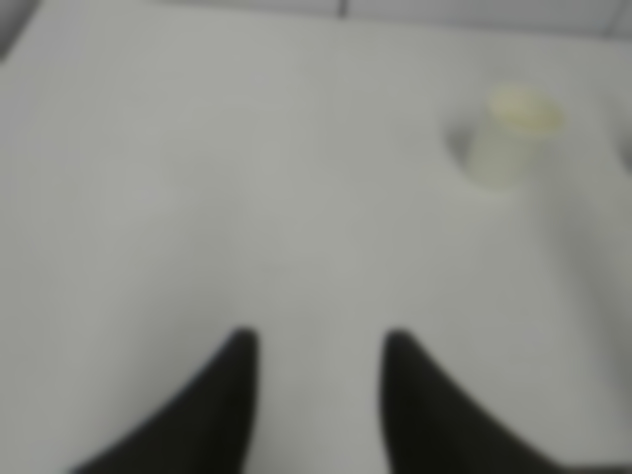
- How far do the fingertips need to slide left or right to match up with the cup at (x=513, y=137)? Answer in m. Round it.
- 0.17 m right
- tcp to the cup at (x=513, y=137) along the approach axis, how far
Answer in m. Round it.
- 0.33 m
